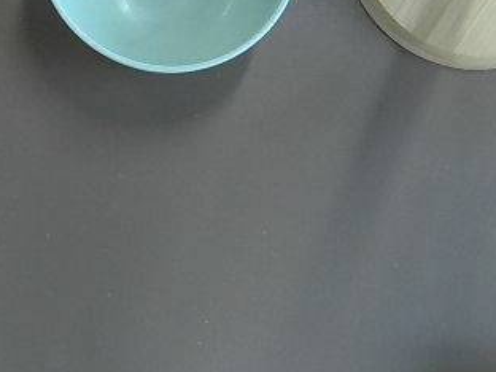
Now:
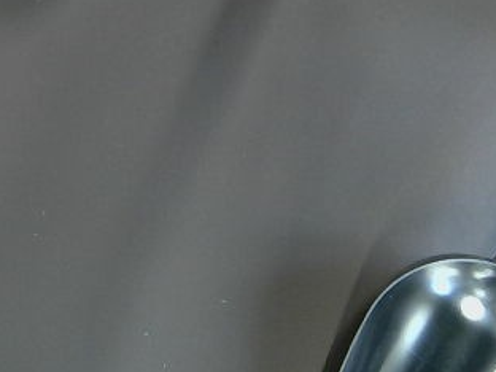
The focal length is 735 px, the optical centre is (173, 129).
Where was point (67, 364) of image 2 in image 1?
out of view
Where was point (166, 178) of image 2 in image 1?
[321, 287]
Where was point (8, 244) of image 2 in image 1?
[172, 352]
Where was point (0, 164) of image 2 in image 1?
[163, 274]
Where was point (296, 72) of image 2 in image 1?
[441, 184]
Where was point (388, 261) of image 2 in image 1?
out of view
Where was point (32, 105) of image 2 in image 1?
[192, 216]
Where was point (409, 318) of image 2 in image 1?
out of view
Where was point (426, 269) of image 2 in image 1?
out of view
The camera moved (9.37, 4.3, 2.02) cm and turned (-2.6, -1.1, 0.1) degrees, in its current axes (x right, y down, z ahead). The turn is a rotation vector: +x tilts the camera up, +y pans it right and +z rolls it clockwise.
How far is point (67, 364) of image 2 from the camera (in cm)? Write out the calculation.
In image 1: out of view, so can't triangulate
Depth by eye ≈ 38.0 cm
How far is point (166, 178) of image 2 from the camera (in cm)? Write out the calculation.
In image 1: (321, 287)
Lens distortion: small
Corrected for the turn = (321, 287) rotated by (2.6, 1.1, -0.1) degrees = (335, 253)
Parallax in x = 335 − 166 = 169 px
Pixels from centre = 335 − 173 = 162 px
Depth = (focal length × move right − pixels from centre × move ahead) ÷ parallax = (735 × 9.37 − 162 × 2.02) ÷ 169 = (6886.95 − 327.24) ÷ 169 = 6559.71 ÷ 169 = 38.8 cm
